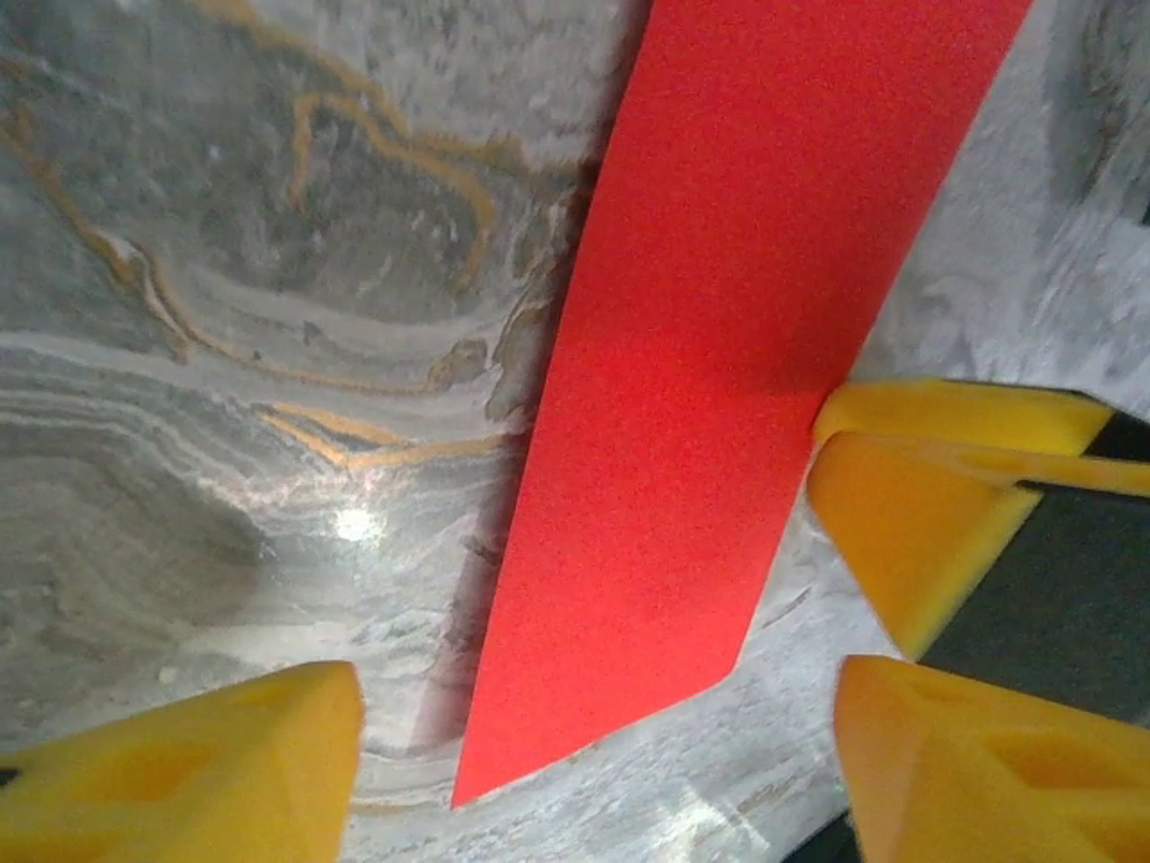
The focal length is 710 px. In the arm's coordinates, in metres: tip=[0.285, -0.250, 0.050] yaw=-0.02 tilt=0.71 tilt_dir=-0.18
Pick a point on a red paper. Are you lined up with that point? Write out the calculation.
Red paper: at (787, 135)
Going straight down, the gripper lands at: (452, 556)
Gap right in the picture ≈ 0.072 m
Gap up in the picture ≈ 0.058 m
Picture right, in the arm's axes = (cos(yaw), sin(yaw)) = (cos(-0.02), sin(-0.02)) = (1.000, -0.020)
Picture up, in the arm's axes = (-sin(yaw), cos(yaw)) = (0.020, 1.000)
Move = gap right × picture right + gap up × picture up = 0.072 × (1.000, -0.020) + 0.058 × (0.020, 1.000) = (0.073, 0.057) m
New position = tip + move = (0.285, -0.250) + (0.073, 0.057) = (0.358, -0.193) m
Distance to move = √(0.073² + 0.057²) = 0.093 m
Lined up (within 0.02 m)? 0.093 ≥ 0.02, so no
